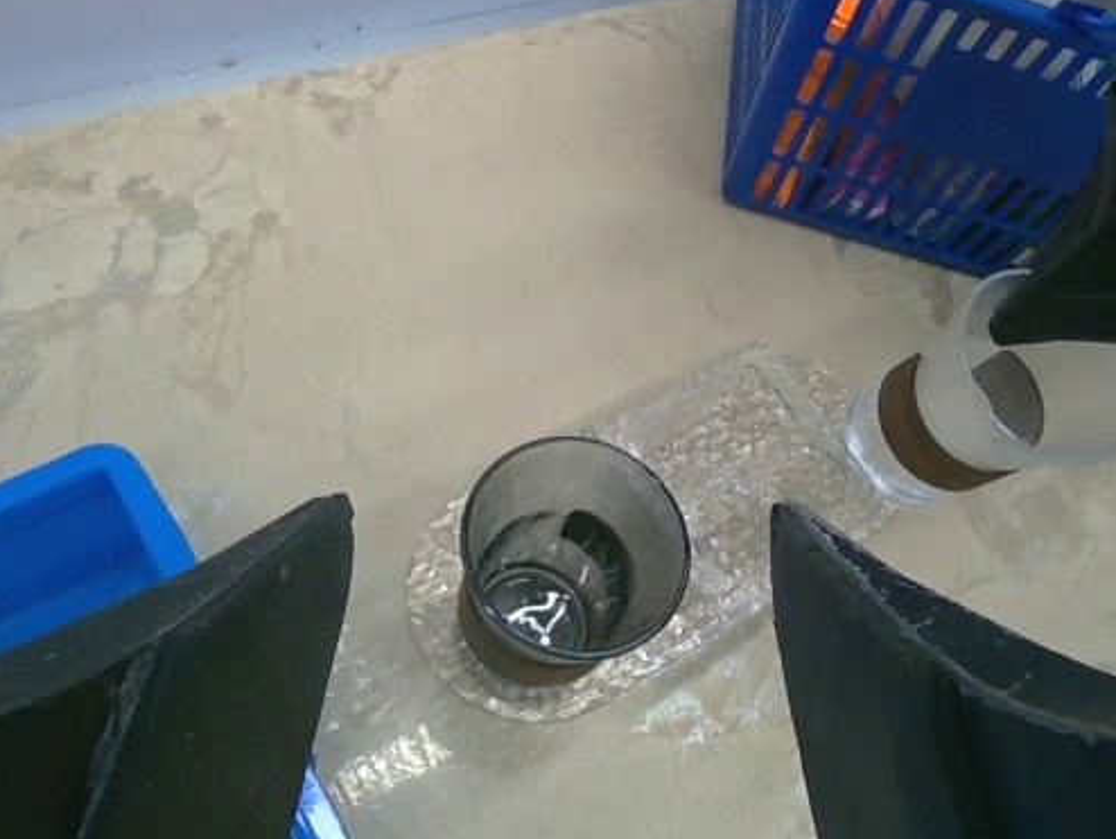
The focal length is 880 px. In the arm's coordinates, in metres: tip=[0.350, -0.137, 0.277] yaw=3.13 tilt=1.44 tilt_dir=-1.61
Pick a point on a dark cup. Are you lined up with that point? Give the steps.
Dark cup: at (574, 593)
Going straight down, the gripper lands at: (449, 786)
Gap right in the picture ≈ 0.044 m
Gap up in the picture ≈ 0.073 m
Picture right, in the arm's axes = (cos(yaw), sin(yaw)) = (cos(3.13), sin(3.13)) = (-1.000, 0.012)
Picture up, in the arm's axes = (-sin(yaw), cos(yaw)) = (-0.012, -1.000)
Move = gap right × picture right + gap up × picture up = 0.044 × (-1.000, 0.012) + 0.073 × (-0.012, -1.000) = (-0.045, -0.072) m
New position = tip + move = (0.350, -0.137) + (-0.045, -0.072) = (0.305, -0.209) m
Distance to move = √((-0.045)² + (-0.072)²) = 0.085 m
Lined up (within 0.02 m)? 0.085 ≥ 0.02, so no
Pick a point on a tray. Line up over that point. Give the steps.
Tray: at (762, 435)
Going straight down, the gripper lands at: (449, 786)
Gap right in the picture ≈ 0.154 m
Gap up in the picture ≈ 0.184 m
Picture right, in the arm's axes = (cos(yaw), sin(yaw)) = (cos(3.13), sin(3.13)) = (-1.000, 0.012)
Picture up, in the arm's axes = (-sin(yaw), cos(yaw)) = (-0.012, -1.000)
Move = gap right × picture right + gap up × picture up = 0.154 × (-1.000, 0.012) + 0.184 × (-0.012, -1.000) = (-0.156, -0.182) m
New position = tip + move = (0.350, -0.137) + (-0.156, -0.182) = (0.194, -0.319) m
Distance to move = √((-0.156)² + (-0.182)²) = 0.240 m
Lined up to begin with (within 0.02 m)? 0.240 ≥ 0.02, so no
